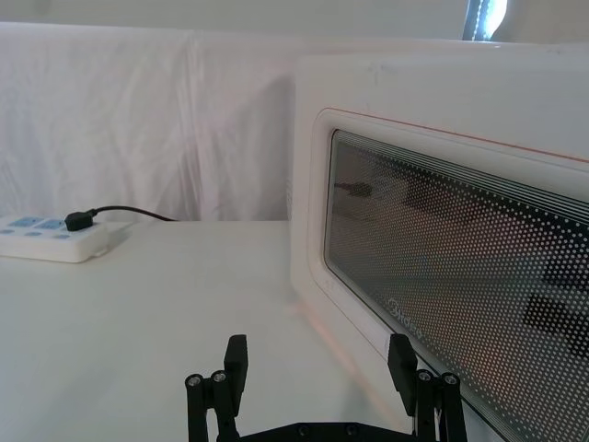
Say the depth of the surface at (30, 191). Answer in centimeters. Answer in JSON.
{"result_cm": 64.8}

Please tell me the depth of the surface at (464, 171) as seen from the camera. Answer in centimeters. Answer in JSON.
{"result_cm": 18.9}

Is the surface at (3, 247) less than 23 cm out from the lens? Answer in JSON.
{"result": false}

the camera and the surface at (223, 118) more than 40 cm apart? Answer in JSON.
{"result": true}

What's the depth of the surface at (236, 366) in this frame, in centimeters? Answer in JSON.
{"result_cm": 15.9}

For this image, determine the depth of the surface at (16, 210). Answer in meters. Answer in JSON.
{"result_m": 0.657}

